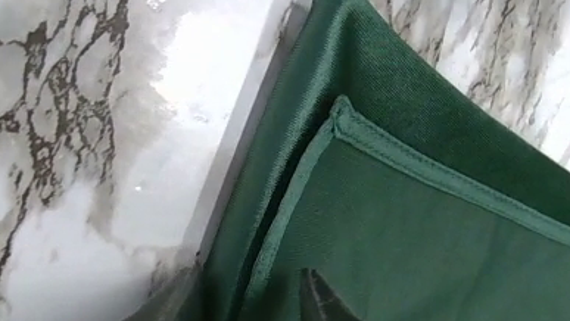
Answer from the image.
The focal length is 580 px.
**Measure the sideways offset of the marble seen at column 40, row 33 from the jaws.
a: right: 44 mm b: left: 44 mm**
b

**Project the fingertip-to-marble seen at column 40, row 33 vector onto the approach axis: how long is it?
a: 59 mm b: 13 mm c: 28 mm**
c

